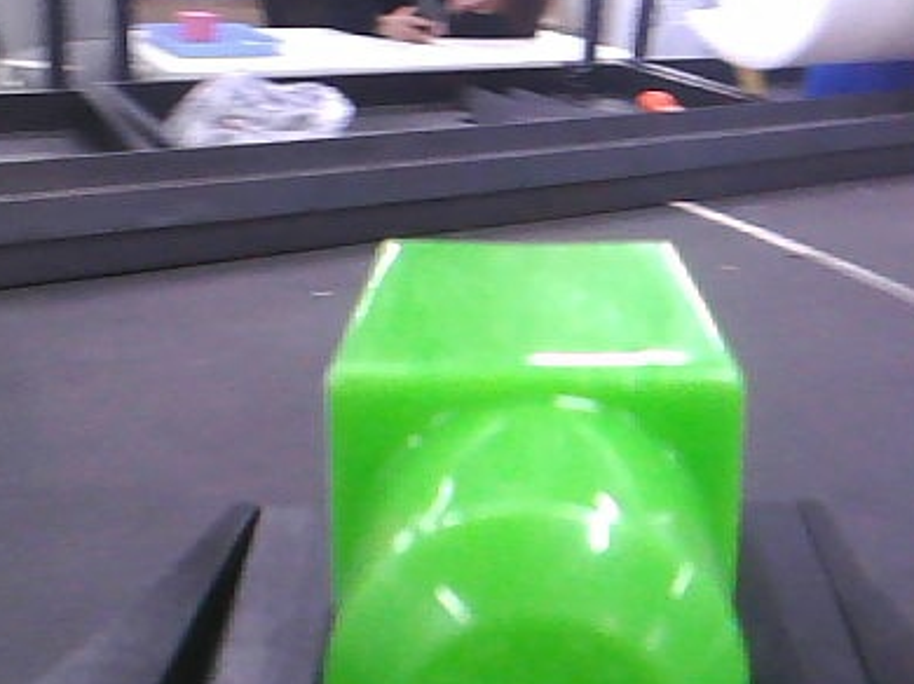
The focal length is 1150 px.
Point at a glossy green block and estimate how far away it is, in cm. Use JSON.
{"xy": [537, 664], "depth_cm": 8.1}
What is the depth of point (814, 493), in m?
0.756
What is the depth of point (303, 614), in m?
0.102
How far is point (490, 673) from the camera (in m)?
0.082
